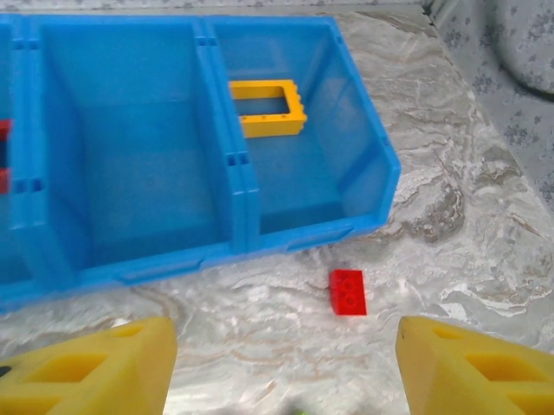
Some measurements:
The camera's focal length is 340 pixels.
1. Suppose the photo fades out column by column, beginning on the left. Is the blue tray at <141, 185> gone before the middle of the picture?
Yes.
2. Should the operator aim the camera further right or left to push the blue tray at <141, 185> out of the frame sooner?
Right.
